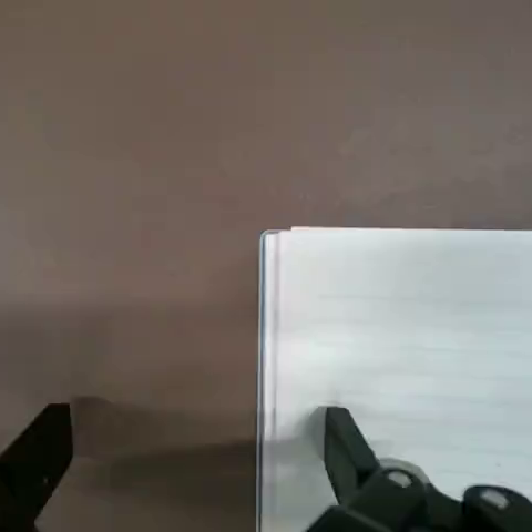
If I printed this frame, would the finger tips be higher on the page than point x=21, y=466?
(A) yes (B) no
(A)
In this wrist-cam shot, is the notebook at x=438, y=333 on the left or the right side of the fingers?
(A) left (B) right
(B)
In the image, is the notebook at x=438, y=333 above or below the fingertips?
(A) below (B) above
(B)
